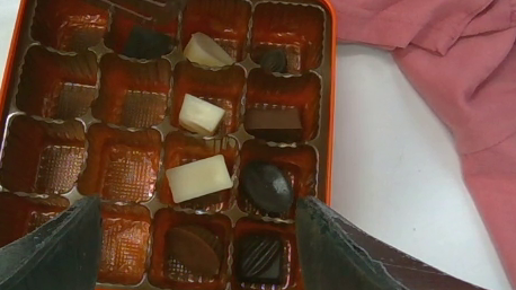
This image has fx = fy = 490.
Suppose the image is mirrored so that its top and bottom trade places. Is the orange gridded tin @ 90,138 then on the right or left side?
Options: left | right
left
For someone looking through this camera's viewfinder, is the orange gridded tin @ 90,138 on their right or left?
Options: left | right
left
